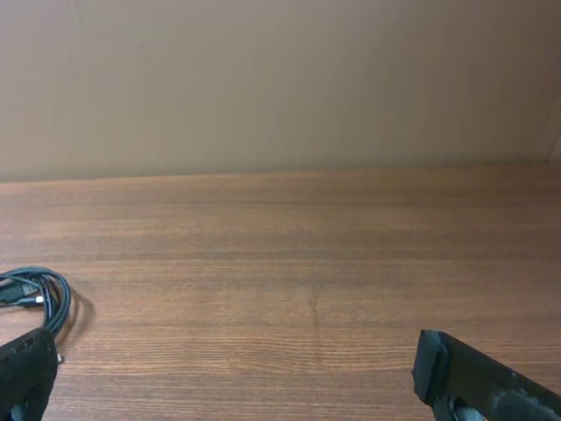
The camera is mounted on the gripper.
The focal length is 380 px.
In this image, which is closer: the point at column 523, row 264 or the point at column 387, row 139? Answer in JSON. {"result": "point at column 523, row 264"}
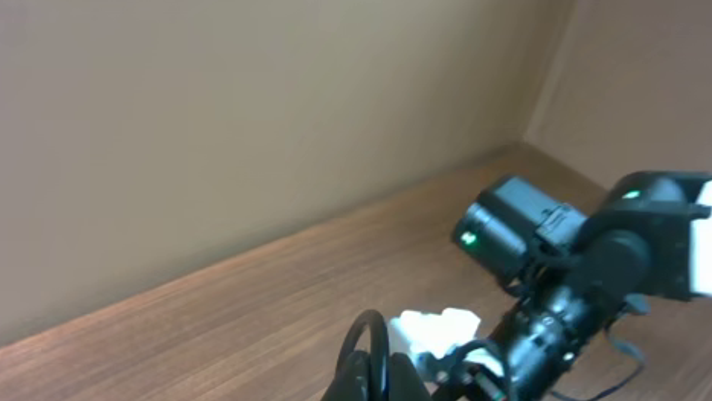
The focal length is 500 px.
In this image, which is closer: the point at column 482, row 110 or the point at column 273, row 237? Answer in JSON. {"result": "point at column 273, row 237"}
